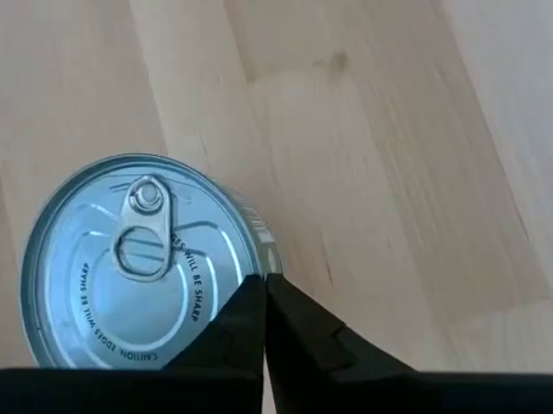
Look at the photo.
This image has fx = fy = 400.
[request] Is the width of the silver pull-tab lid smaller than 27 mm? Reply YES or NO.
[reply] YES.
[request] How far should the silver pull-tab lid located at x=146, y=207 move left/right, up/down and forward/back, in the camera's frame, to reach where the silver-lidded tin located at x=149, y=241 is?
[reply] 1 mm right / 10 mm down / 0 mm back.
